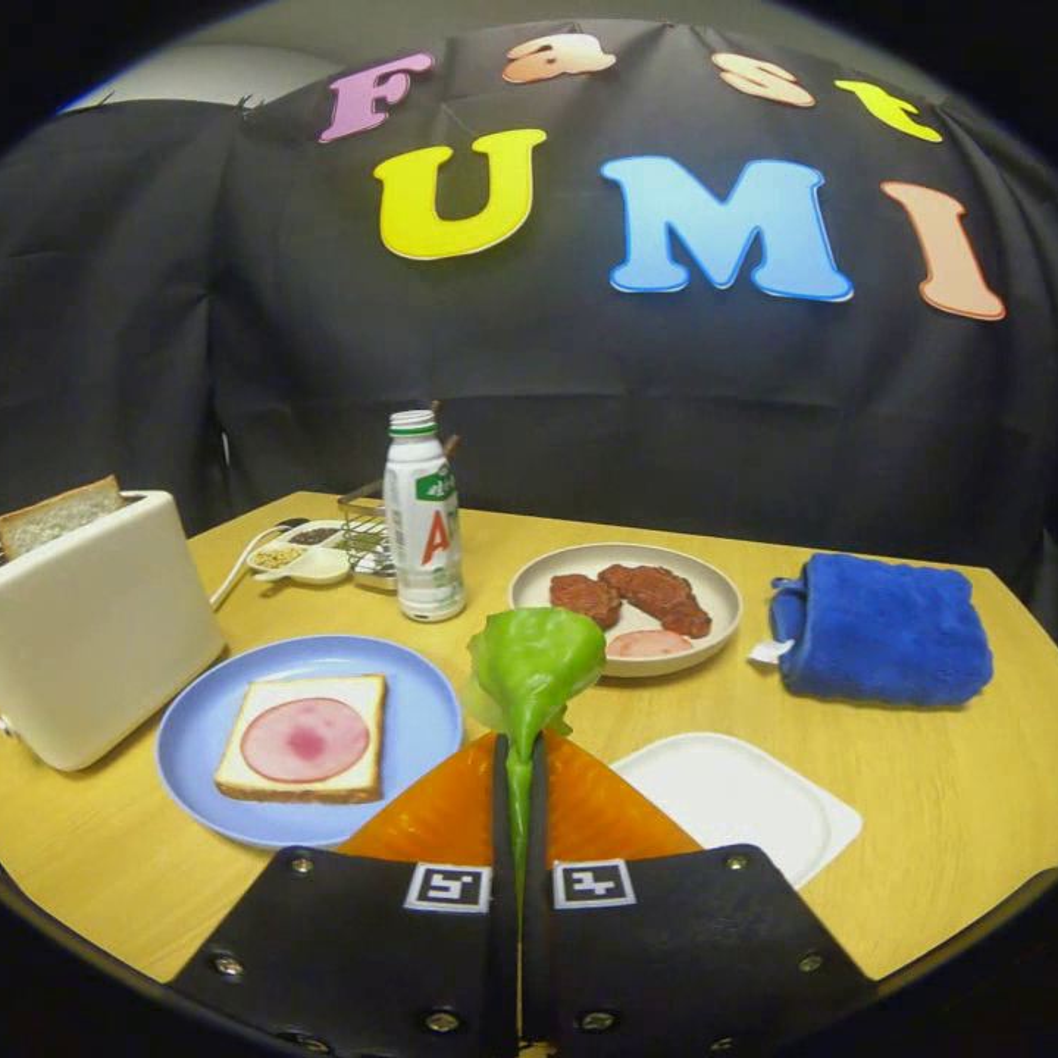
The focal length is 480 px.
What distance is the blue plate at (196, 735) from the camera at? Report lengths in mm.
~247 millimeters

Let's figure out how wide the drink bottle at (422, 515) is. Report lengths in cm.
~6.1 centimeters

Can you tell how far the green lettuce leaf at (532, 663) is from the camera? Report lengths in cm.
~14.7 centimeters

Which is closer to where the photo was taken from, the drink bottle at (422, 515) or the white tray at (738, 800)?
The white tray

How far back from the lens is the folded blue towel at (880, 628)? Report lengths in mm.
~267 millimeters

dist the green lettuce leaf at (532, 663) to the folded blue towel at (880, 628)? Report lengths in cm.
~28.3 centimeters

